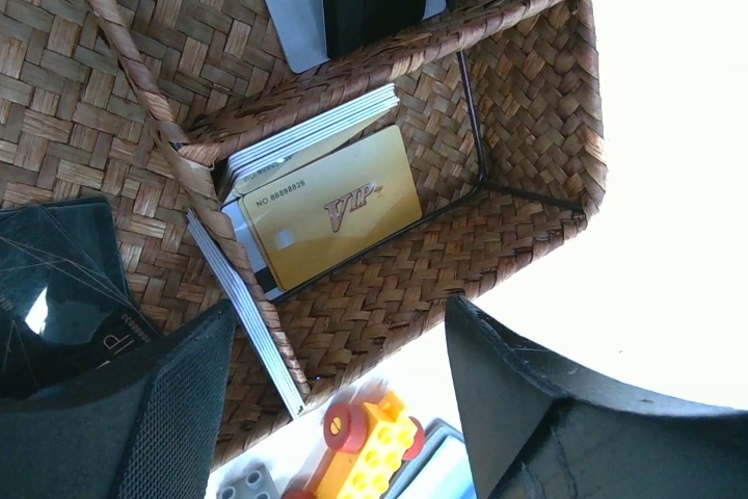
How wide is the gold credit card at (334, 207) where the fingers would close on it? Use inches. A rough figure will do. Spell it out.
two inches
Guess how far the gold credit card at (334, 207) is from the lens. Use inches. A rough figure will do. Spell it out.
nine inches
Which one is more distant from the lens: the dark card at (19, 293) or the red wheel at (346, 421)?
the red wheel
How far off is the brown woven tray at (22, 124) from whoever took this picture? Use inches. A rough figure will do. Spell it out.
six inches
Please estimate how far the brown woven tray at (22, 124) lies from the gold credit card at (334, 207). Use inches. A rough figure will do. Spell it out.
five inches
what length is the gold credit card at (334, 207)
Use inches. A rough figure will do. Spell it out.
three inches
